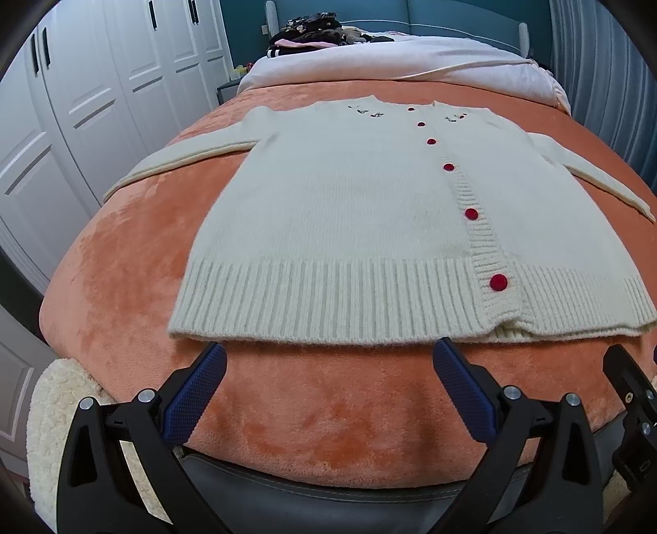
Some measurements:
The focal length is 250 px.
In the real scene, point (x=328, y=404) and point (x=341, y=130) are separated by 361 millimetres, point to point.
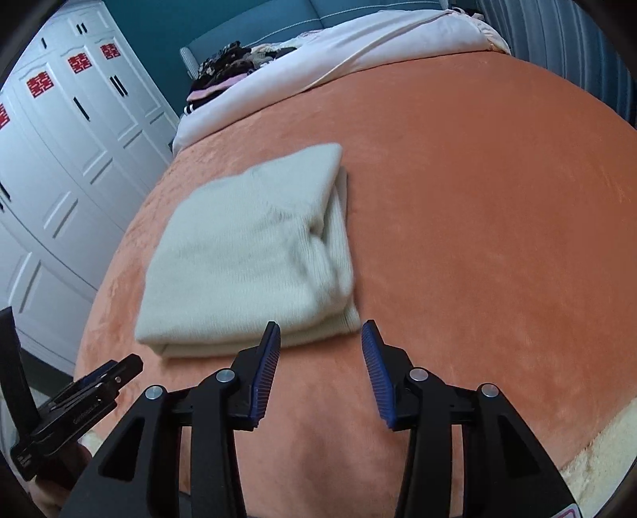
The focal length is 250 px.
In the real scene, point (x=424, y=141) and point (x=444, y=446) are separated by 387 millimetres, point to point.
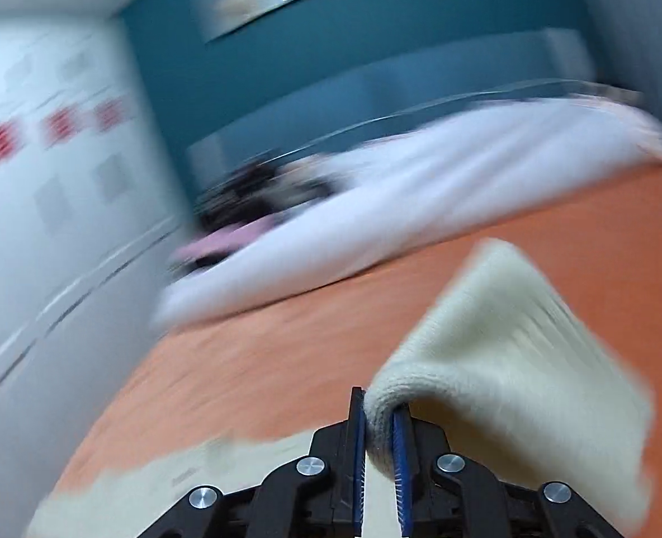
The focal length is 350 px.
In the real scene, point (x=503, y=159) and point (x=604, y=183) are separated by 275 millimetres, point to point.
